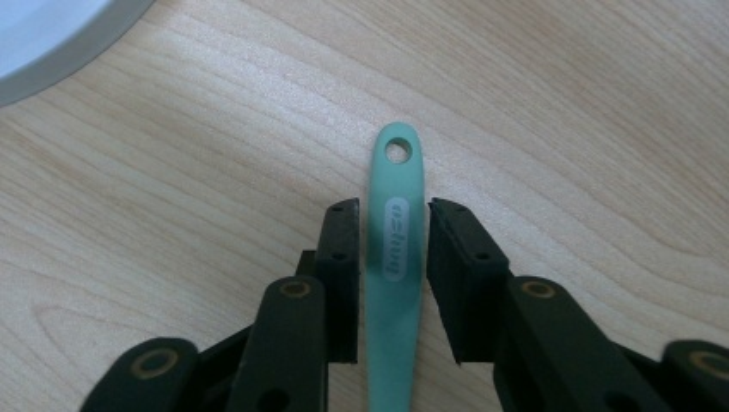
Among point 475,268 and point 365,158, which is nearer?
point 475,268

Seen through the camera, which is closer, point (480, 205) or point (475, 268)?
point (475, 268)

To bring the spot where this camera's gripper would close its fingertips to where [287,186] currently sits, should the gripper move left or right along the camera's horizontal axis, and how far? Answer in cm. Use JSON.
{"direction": "left", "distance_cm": 3.3}

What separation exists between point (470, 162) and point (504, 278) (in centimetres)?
5.4

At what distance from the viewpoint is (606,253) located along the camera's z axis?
0.12 metres

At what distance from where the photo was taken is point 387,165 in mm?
96

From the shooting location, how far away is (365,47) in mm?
117

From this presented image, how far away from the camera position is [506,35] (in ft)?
0.38

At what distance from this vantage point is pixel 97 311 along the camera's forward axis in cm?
11.7

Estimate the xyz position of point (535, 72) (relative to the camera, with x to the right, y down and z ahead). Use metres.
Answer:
(0.054, -0.042, 0.117)

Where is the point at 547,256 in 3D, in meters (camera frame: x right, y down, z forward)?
(0.058, 0.016, 0.119)

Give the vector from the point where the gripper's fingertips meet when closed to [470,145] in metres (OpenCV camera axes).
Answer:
(0.025, -0.026, 0.005)

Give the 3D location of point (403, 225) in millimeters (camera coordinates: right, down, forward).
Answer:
(10, 5, 95)

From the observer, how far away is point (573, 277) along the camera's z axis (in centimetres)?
11.9

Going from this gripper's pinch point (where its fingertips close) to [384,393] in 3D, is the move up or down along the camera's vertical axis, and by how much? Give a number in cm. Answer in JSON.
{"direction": "down", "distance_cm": 4.2}

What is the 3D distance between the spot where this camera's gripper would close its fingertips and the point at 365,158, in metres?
0.02

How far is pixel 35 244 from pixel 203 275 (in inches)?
2.11

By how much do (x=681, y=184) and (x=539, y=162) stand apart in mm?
47

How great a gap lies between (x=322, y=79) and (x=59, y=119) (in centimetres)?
8.3

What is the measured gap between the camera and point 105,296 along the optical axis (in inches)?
4.60

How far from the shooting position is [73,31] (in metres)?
0.10

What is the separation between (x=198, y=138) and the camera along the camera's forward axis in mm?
117

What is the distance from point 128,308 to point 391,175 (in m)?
0.09

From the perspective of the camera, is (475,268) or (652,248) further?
(652,248)

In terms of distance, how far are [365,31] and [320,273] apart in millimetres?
81
